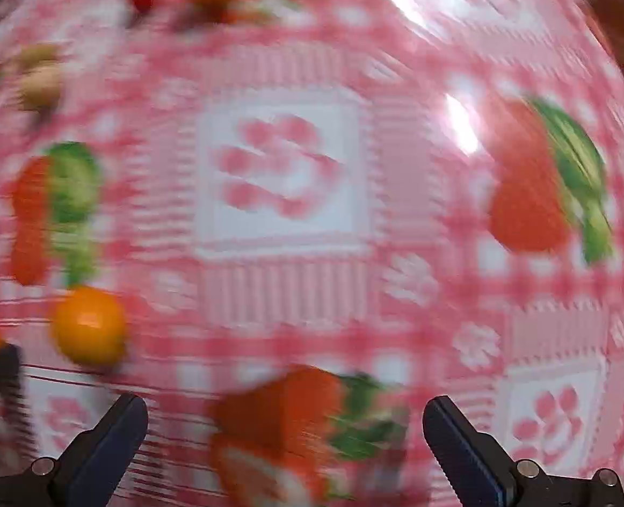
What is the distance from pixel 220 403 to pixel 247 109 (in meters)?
0.12

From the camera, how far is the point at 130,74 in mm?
134

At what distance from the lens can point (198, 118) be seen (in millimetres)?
129

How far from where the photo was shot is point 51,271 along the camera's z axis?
132 mm

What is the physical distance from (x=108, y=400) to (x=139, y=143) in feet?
0.40

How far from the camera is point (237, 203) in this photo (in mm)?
125

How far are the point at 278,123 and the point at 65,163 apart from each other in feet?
0.37

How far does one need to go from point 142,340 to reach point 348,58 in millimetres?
152

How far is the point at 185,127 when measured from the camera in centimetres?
12.9

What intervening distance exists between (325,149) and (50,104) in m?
0.17

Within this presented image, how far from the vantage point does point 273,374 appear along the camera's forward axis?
0.404ft

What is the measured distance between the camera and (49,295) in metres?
0.13

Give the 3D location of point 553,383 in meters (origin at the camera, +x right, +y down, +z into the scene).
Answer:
(0.116, 0.055, 0.116)

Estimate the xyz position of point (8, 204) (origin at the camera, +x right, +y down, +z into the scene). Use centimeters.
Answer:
(-17.9, -3.8, 13.5)

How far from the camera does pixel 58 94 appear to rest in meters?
0.14

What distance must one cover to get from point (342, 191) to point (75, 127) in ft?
0.47

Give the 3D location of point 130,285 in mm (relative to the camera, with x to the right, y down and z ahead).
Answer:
(-77, 12, 126)

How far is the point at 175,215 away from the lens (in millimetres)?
126
